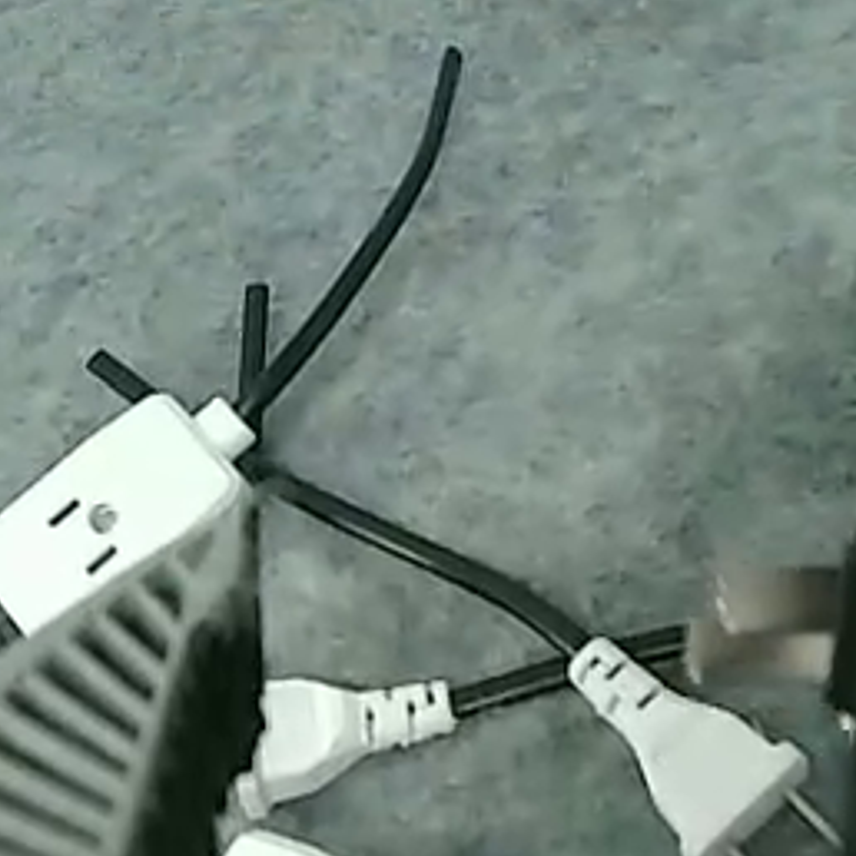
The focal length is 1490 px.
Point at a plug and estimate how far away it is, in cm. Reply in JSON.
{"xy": [326, 728], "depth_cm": 25.9}
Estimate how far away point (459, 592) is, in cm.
27.9
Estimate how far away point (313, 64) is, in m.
0.39
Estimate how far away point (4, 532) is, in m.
0.29
